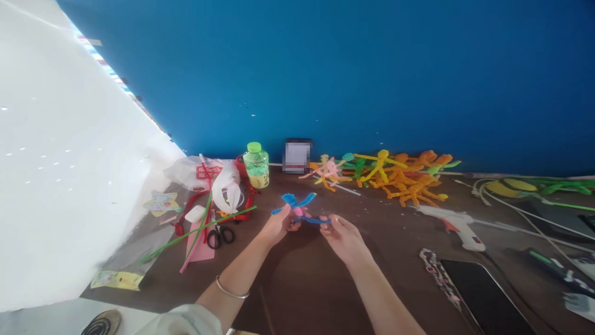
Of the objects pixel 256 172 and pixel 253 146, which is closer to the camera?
pixel 253 146

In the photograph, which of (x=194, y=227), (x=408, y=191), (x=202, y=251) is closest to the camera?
(x=202, y=251)

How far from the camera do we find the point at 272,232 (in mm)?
303

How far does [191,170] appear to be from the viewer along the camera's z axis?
39.6 centimetres

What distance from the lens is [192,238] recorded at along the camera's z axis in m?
0.311

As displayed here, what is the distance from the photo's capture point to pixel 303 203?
32.7cm

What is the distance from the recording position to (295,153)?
66.9 centimetres

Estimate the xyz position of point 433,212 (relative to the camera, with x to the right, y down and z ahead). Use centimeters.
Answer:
(33.1, 15.3, 47.2)

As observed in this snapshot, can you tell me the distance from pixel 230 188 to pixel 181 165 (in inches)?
7.31

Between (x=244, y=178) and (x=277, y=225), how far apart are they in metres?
0.230

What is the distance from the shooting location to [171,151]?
0.410m

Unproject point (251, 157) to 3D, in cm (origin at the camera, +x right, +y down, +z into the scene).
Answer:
(-10.7, -3.2, 33.5)

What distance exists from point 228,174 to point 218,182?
45 mm

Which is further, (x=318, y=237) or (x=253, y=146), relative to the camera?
(x=318, y=237)

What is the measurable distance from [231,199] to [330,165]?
317mm

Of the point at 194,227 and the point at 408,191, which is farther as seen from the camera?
the point at 408,191

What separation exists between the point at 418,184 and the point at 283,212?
42.0 cm

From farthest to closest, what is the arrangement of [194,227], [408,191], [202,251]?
[408,191]
[194,227]
[202,251]

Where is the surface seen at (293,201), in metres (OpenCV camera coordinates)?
(-0.010, 0.097, 0.330)

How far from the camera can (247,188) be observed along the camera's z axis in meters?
0.450

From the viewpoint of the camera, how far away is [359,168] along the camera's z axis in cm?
52.2

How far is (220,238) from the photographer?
33.2 centimetres

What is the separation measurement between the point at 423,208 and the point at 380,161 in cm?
18.5
